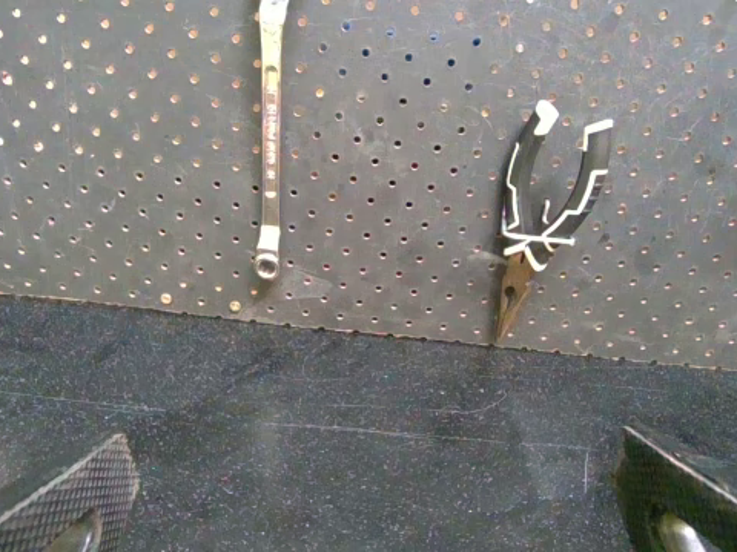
**Question:** For this image, determine the depth of point (538, 105).
a) 309 mm b) 141 mm
**Answer:** a

**Question:** For point (317, 508) and point (26, 181), whose distance to the camera is larger?
a) point (26, 181) b) point (317, 508)
**Answer:** a

**Question:** How far away from the viewer does point (714, 85) sit?
a) 482 mm b) 1223 mm c) 303 mm d) 768 mm
**Answer:** c

**Question:** Camera distance of point (223, 195)?
a) 106 mm b) 604 mm c) 338 mm d) 189 mm
**Answer:** c

**Question:** Between point (26, 181) and point (416, 190), how far is it?
a) 266 mm b) 516 mm
**Answer:** a

**Question:** Let me know the depth of point (625, 65).
a) 643 mm b) 439 mm c) 941 mm d) 300 mm
**Answer:** d

**Question:** Based on this photo, what's the distance between point (625, 65) and point (223, 195)?
a) 58 mm b) 569 mm c) 125 mm d) 266 mm
**Answer:** d

